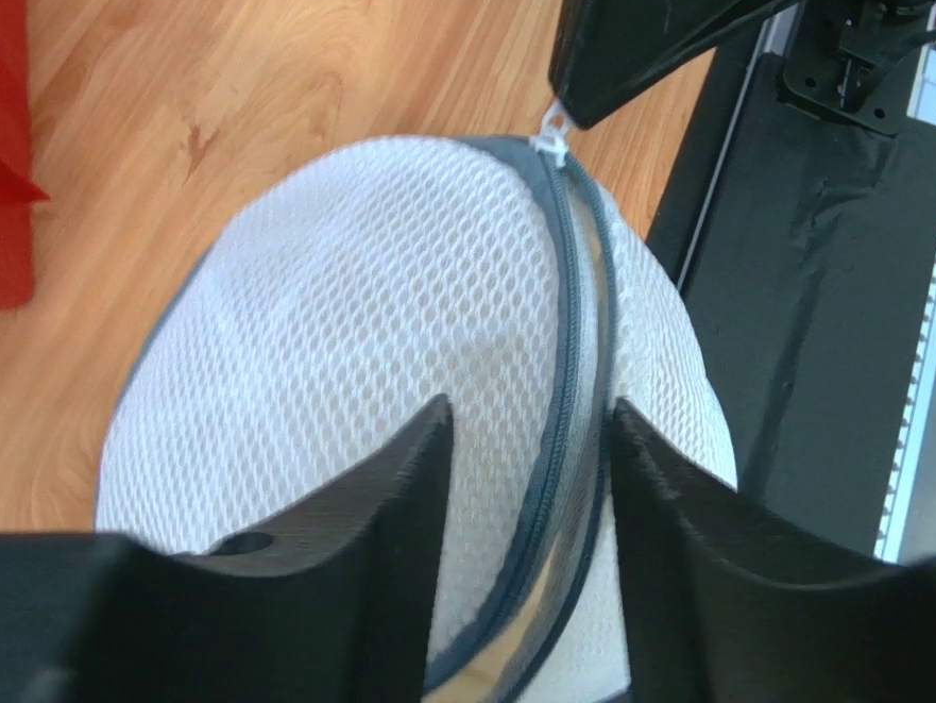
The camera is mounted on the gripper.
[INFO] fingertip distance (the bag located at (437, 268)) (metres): 0.04
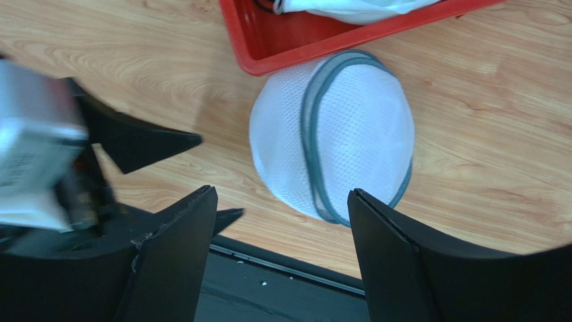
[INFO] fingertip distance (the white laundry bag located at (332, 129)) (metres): 0.10
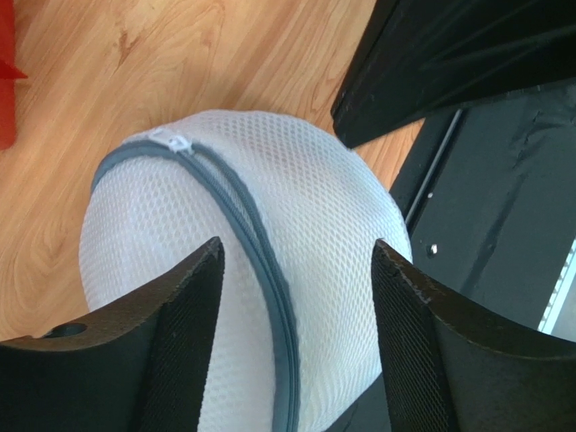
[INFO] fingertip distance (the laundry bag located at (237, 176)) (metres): 0.04
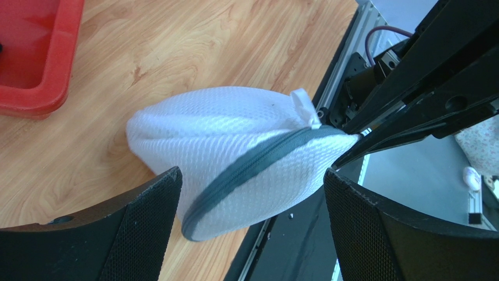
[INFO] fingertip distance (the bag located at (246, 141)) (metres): 0.02
